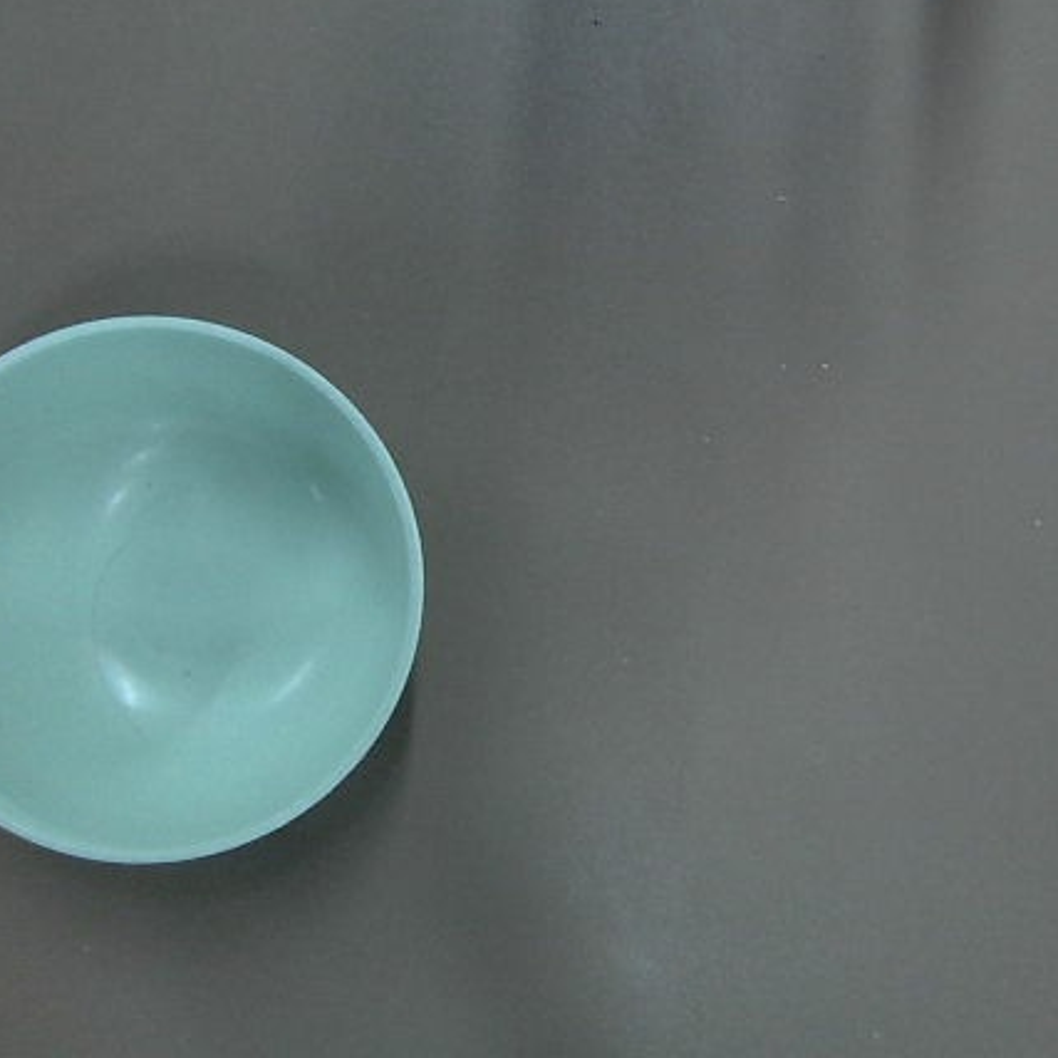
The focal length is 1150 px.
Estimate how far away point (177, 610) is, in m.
0.33
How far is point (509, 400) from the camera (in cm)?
34.5
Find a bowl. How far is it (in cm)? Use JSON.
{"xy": [142, 563], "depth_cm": 33.1}
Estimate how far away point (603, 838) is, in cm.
34.4
